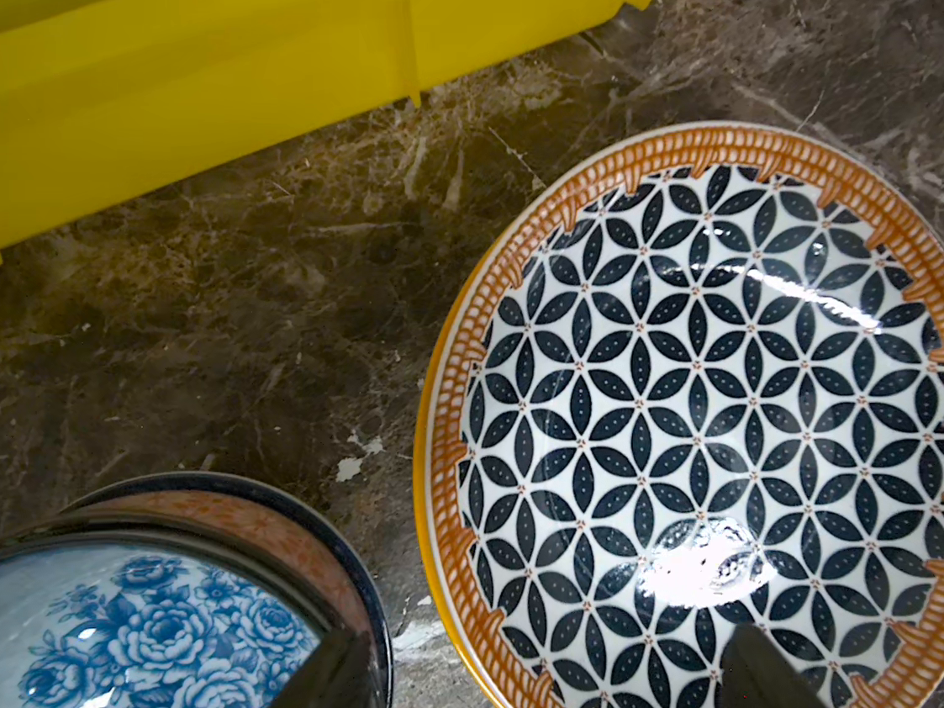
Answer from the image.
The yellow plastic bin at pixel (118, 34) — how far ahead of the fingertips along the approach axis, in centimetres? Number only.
7.2

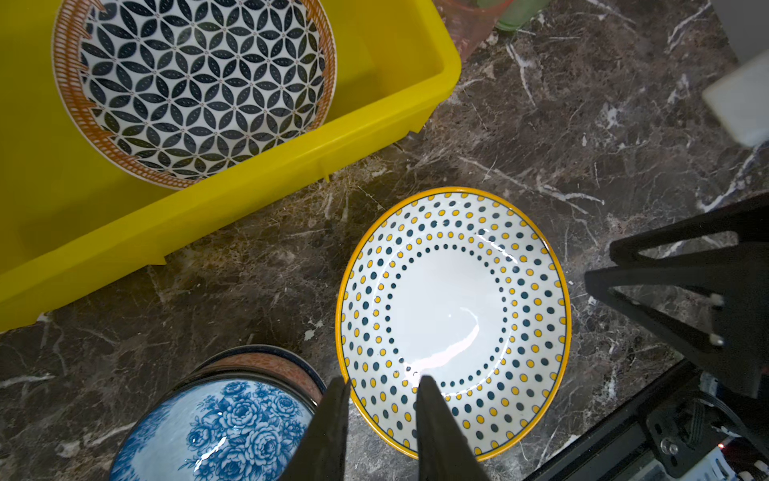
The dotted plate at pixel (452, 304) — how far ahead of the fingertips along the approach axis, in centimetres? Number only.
13.5

